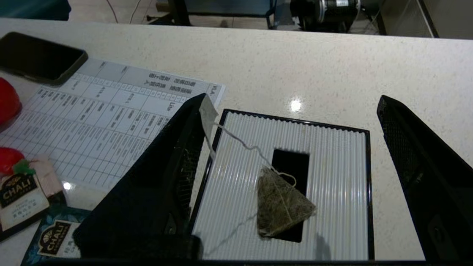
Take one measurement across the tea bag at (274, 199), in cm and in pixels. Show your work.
Physical size: about 4.8 cm
Edges: (259, 172), (291, 228)
Size in the image = sqrt((291 - 259)^2 + (228 - 172)^2) = 64 px
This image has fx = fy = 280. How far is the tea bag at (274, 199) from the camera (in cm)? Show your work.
Distance = focal length * physical size / size in the image = 280 * 4.8 / 64 = 21.0 cm
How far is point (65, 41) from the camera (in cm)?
51.3
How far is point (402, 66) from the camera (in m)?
0.48
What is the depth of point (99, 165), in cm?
38.3
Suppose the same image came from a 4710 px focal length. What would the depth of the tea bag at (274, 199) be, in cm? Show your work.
Distance = focal length * physical size / size in the image = 4710 * 4.8 / 64 = 353.2 cm
